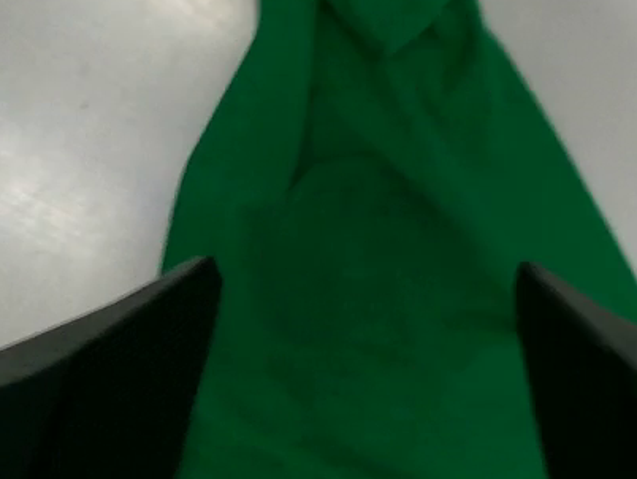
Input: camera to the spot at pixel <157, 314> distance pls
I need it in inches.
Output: The camera is 4.6 inches from the spot at pixel <157, 314>.
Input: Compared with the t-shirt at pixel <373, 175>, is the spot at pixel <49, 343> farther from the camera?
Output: No
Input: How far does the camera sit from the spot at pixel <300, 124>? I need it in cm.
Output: The spot at pixel <300, 124> sits about 28.9 centimetres away.
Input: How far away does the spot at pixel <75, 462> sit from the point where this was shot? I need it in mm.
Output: About 90 millimetres from the camera.
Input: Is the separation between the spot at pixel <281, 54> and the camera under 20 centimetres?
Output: No
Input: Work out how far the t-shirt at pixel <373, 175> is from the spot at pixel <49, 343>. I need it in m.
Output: Around 0.219 metres.
